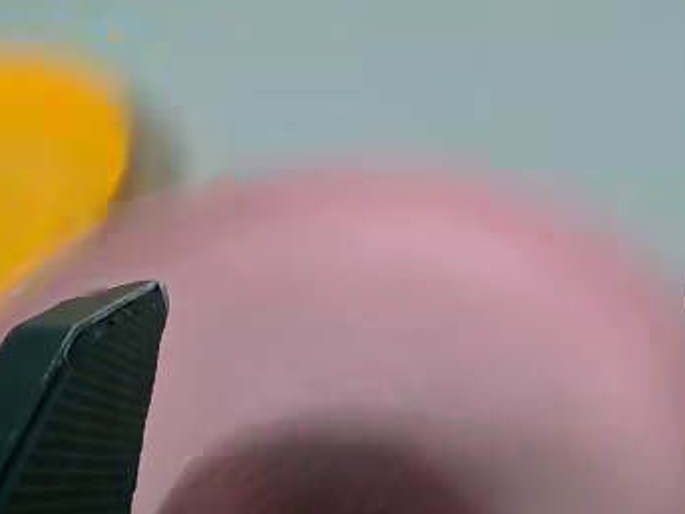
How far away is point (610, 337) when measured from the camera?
0.636ft

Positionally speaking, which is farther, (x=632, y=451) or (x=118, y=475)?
(x=632, y=451)

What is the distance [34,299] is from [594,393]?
5.82 inches

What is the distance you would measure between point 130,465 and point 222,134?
221 millimetres

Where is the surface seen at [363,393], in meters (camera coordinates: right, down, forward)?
(0.005, 0.034, 0.194)

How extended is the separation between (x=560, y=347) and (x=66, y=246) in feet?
0.453

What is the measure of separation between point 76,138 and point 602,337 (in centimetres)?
20.3

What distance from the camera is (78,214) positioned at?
26.5cm

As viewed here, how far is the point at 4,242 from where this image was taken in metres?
0.265

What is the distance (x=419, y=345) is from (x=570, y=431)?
0.045 meters

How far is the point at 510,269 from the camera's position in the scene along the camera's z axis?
217 millimetres

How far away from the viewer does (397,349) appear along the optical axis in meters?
0.204

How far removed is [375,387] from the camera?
19.6cm

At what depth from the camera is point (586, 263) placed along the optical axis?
8.23 inches

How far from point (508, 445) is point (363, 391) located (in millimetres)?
38

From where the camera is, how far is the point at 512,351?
199 mm

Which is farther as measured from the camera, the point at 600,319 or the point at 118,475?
the point at 600,319

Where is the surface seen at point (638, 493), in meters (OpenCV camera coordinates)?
(0.062, 0.050, 0.163)

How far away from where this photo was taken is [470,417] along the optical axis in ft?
0.609

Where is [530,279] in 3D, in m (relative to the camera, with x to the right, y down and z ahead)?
(0.051, 0.006, 0.213)
